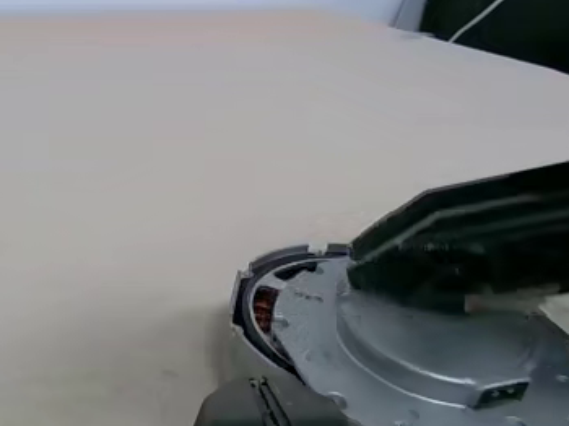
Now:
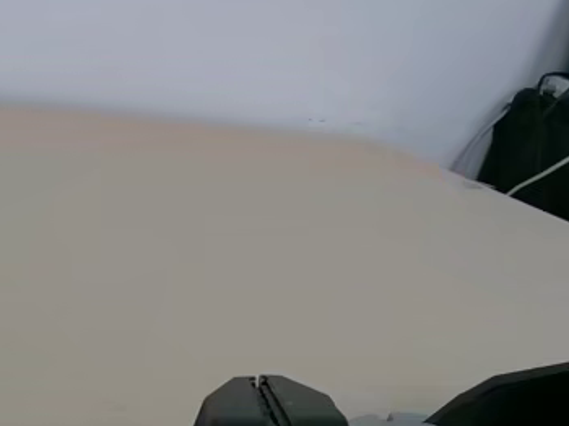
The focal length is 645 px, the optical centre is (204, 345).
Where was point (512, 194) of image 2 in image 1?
[455, 40]
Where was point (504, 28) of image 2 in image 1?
out of view
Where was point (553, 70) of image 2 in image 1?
out of view
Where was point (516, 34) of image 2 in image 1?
out of view
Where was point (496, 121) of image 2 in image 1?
out of view
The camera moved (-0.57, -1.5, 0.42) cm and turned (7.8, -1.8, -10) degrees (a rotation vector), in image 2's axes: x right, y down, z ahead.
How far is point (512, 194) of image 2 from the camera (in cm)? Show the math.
In image 1: (455, 40)
Lens distortion: small
Without the rotation = (455, 40) rotated by (-7.8, 1.8, 10) degrees = (506, 185)
Parallax in y = 185 - 194 = -9 px, too small to triangulate
Depth ≈ 92.4 cm
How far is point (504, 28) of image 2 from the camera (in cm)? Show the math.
In image 1: out of view, so can't triangulate
Depth ≈ 86.5 cm
